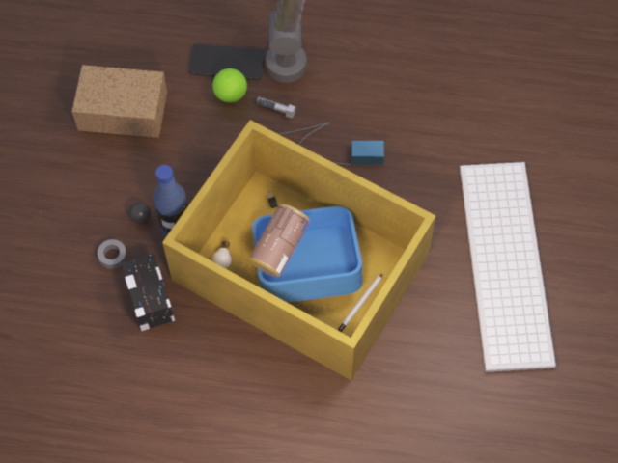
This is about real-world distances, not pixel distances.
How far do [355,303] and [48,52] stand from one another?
33.87 inches

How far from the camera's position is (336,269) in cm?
244.0

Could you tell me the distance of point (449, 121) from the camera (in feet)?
8.644

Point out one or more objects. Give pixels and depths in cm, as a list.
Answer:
- bin [317, 258]: 246.4 cm
- ball [229, 85]: 259.9 cm

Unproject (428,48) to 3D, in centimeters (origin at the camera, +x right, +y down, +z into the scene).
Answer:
(25.2, -38.6, 271.2)

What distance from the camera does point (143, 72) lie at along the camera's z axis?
8.531 feet

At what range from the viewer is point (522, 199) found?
2539mm

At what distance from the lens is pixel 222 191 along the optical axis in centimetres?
245.2

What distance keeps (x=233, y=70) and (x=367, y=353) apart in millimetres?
650

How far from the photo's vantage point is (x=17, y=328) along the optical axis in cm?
244.0

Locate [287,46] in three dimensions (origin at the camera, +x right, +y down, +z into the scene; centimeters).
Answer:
(-4.3, -36.9, 256.7)

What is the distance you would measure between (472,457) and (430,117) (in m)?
0.718

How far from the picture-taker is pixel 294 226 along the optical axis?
2343 millimetres

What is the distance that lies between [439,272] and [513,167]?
0.271m

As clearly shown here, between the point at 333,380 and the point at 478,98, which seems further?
the point at 478,98

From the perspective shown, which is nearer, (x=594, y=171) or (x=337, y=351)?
(x=337, y=351)

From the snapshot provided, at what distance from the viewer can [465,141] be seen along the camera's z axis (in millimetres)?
2614
